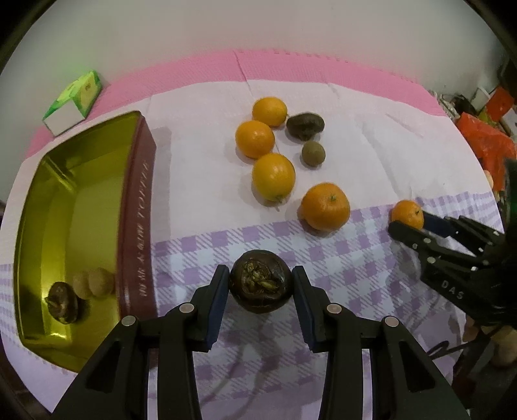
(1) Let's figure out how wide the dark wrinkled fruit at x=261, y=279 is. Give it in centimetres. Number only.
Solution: 3.7
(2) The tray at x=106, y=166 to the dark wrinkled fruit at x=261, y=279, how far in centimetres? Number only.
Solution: 21.8
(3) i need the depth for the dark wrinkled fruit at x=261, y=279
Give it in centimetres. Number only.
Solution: 10.7
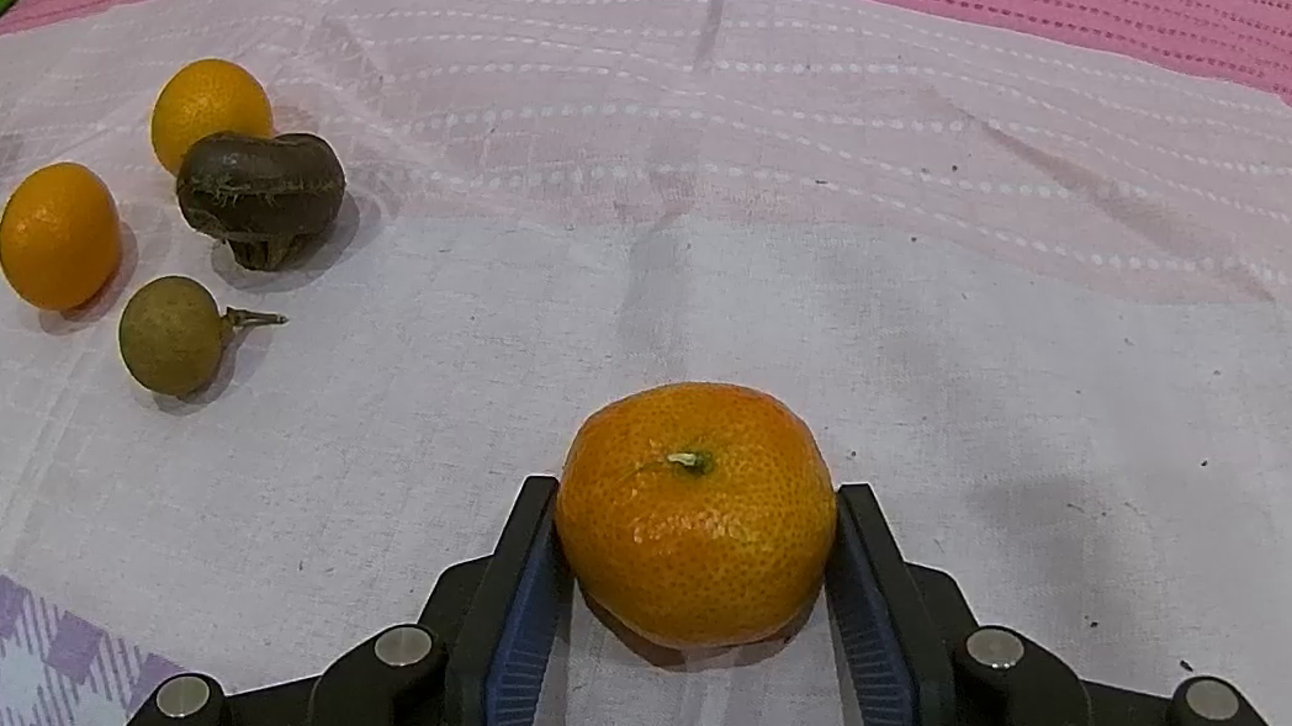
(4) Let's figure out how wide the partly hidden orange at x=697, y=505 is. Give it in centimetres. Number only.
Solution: 3.9
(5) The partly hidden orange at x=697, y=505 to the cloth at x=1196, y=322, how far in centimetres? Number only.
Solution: 13.5
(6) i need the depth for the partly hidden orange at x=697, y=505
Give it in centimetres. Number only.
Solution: 9.7
